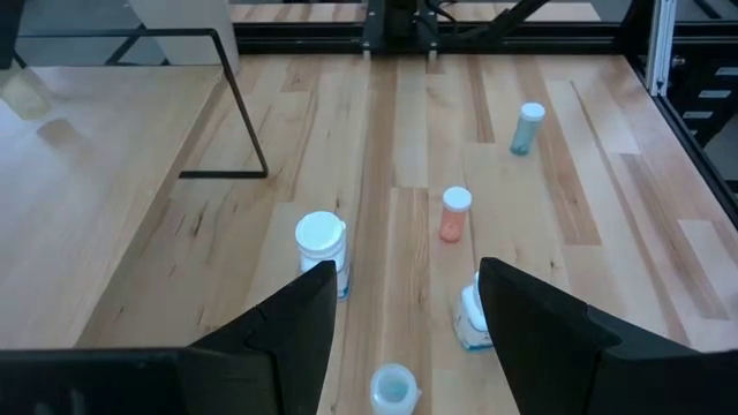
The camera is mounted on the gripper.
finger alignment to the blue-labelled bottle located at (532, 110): right 171 millimeters; up 20 millimeters
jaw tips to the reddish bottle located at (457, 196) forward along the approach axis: 236 millimeters
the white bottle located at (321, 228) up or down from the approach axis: down
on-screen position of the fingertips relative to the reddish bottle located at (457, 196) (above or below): below
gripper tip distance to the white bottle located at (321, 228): 200 millimeters
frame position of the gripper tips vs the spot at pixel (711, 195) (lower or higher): lower
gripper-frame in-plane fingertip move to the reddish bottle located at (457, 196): right 68 millimeters; down 50 millimeters
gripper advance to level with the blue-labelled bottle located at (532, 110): 343 millimeters
